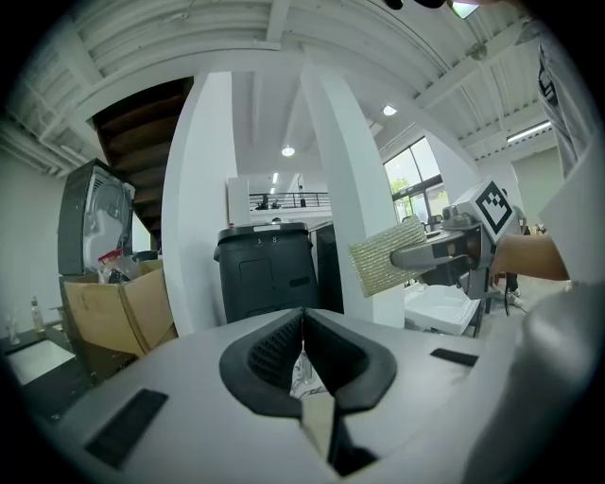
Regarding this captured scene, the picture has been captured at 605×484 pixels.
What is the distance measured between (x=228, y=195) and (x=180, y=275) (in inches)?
65.54

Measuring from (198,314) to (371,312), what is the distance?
2.827 feet

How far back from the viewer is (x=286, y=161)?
522.2 centimetres

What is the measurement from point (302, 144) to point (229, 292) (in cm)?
558.0

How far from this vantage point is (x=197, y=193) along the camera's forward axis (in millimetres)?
792

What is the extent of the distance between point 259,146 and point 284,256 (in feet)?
16.755

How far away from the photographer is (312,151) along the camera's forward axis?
16.779 ft

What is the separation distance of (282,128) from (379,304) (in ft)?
17.126

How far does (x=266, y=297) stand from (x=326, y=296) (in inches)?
22.60

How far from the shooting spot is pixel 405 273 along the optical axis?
0.573 feet

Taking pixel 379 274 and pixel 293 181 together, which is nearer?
pixel 379 274

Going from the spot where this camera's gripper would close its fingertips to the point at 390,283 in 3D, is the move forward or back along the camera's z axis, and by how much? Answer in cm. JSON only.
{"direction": "forward", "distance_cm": 7.2}

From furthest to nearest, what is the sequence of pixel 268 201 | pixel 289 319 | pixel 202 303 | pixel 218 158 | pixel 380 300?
1. pixel 268 201
2. pixel 218 158
3. pixel 202 303
4. pixel 380 300
5. pixel 289 319

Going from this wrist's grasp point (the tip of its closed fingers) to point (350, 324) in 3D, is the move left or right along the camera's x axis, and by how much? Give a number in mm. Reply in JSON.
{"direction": "right", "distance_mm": 20}

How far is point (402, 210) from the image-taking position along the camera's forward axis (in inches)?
200.86

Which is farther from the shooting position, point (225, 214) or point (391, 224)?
point (225, 214)

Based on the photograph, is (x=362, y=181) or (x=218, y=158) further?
(x=218, y=158)

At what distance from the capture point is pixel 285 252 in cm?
78.1

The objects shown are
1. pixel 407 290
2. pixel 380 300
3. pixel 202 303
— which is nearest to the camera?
pixel 380 300

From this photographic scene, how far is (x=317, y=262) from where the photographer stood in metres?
1.215

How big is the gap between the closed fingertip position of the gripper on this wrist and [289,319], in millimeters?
27

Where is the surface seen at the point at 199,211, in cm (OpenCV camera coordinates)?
(-69.5, -18.6, 83.6)

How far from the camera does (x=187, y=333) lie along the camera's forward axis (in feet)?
1.637

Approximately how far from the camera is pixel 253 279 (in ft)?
2.315

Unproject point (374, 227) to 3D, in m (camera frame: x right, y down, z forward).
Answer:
(0.309, -0.049, 0.572)

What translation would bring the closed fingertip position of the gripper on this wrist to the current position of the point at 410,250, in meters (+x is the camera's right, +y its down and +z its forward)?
(0.136, -0.037, 0.053)

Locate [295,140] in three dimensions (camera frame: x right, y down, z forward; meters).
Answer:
(-0.260, -3.532, 4.522)
